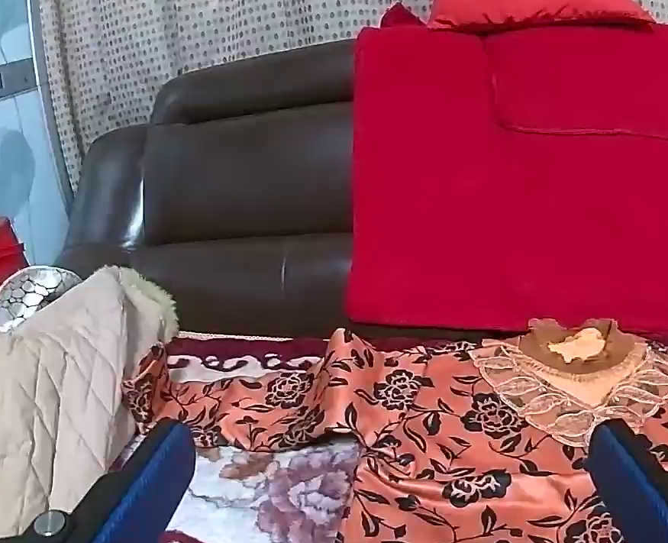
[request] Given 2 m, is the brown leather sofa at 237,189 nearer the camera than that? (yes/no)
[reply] yes
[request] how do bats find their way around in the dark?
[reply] many of them make high-pitched sounds and listen for the echoes.
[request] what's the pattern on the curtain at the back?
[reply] it's covered in rows of small dots.
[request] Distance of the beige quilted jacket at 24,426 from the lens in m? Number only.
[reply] 0.409
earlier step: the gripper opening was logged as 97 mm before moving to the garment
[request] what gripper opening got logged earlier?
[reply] 97 mm
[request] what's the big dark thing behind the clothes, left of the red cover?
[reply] a brown leather sofa
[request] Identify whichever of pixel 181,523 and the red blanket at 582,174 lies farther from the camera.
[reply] red blanket at 582,174
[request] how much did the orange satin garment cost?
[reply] i can't tell its price from a photo.
